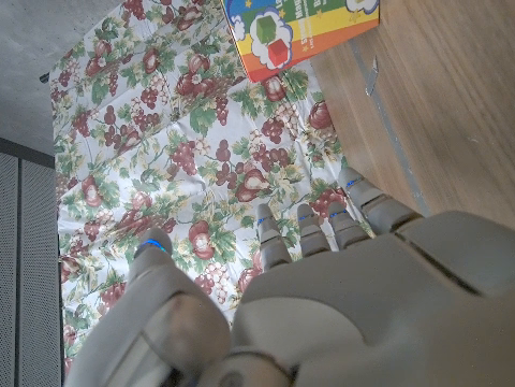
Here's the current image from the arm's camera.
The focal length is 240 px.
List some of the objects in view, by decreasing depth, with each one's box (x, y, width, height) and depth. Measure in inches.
1. floral tablecloth: [50, 0, 295, 369]; 27.1 in
2. colorful rainbow box: [222, 0, 157, 82]; 8.4 in

